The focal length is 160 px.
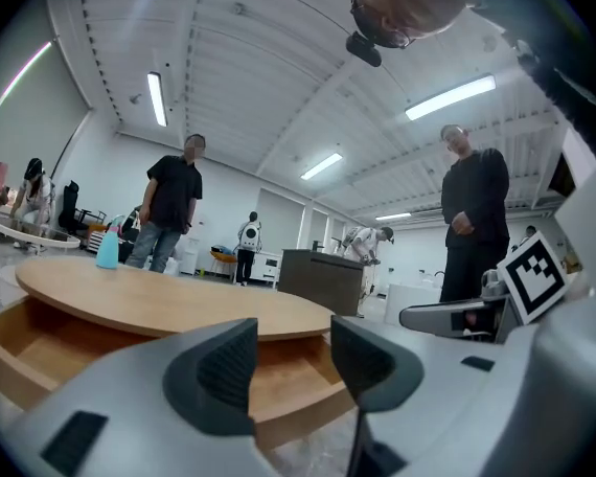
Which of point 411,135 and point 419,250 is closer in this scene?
point 411,135

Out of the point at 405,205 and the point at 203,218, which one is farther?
the point at 405,205

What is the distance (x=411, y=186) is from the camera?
3.223 metres

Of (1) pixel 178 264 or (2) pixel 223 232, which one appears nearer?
(1) pixel 178 264

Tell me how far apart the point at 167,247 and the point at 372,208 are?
508.7 centimetres

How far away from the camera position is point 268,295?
0.629 metres

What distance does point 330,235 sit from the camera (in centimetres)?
524.5

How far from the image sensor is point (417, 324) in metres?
0.140

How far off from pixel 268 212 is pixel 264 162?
1.317 m

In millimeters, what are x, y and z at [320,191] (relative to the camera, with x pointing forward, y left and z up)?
(4368, -637, 1324)

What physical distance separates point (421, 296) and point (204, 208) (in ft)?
13.701

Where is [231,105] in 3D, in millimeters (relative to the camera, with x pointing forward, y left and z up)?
(1975, 1038, 2132)

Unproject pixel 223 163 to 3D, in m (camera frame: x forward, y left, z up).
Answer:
(3.428, 1.802, 1.831)

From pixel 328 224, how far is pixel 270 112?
3770 mm

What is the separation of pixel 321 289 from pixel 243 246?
6.208 ft

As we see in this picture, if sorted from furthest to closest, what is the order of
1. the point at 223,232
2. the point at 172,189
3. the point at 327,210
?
the point at 327,210 > the point at 223,232 > the point at 172,189

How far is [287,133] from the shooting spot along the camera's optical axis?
7.645 feet

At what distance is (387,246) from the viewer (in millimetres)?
5385

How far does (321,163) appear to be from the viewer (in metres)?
2.743

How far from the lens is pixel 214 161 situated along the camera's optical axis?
331.3 cm

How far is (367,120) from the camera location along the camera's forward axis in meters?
1.953

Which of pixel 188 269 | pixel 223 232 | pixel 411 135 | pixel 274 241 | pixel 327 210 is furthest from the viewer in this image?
pixel 327 210

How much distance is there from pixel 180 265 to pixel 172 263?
37.8 centimetres
